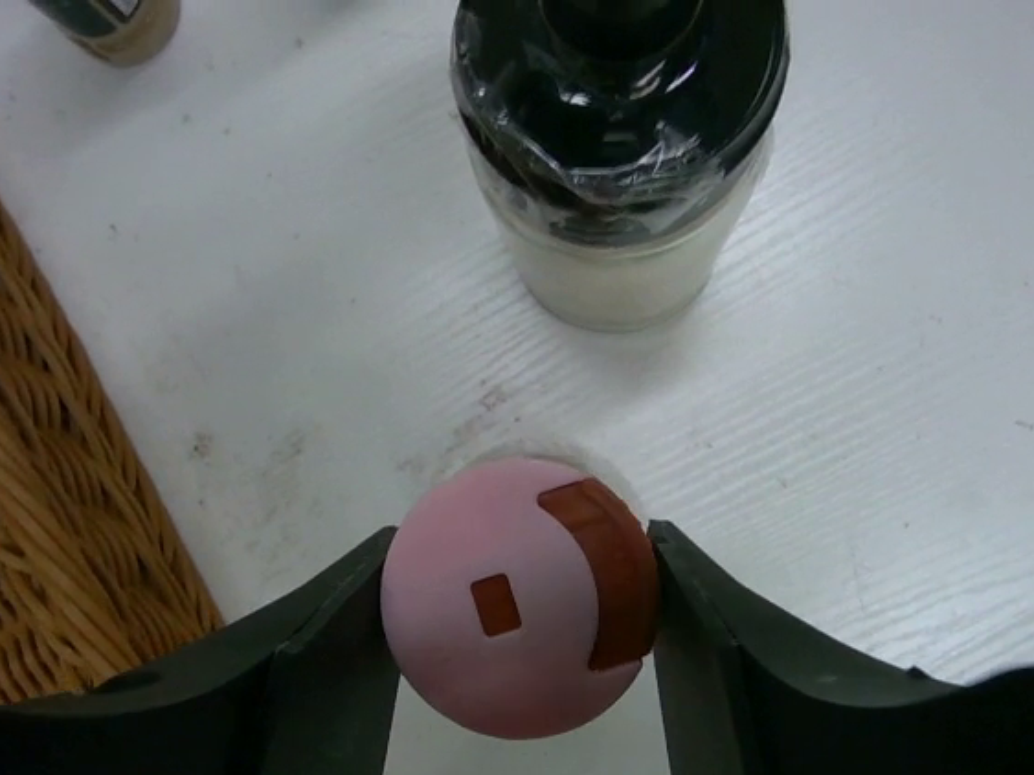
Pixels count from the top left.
Input: How wide does the hand have to open to take the pink-capped bottle at 494,662?
Output: 4.4 centimeters
Input: need distance the pink-capped bottle at 494,662 to the table at 880,460
Output: 15.3 centimeters
Input: Between the black-capped bottle at 614,147 and the table at 880,460, which is further from where the shot was taken?
Output: The table
Input: Let me know the depth of the pink-capped bottle at 494,662.
Output: 11.2 centimeters
